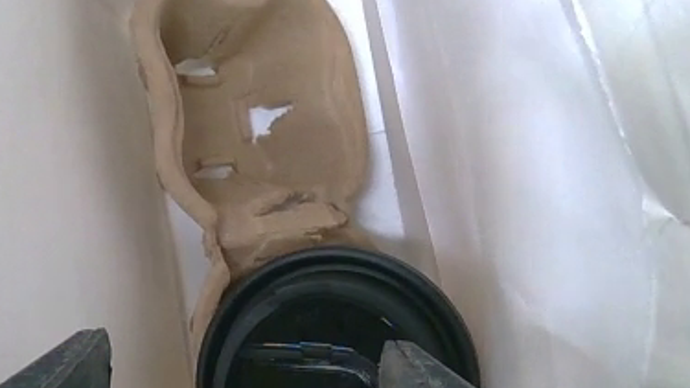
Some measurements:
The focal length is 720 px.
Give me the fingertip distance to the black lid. ~7.2 cm
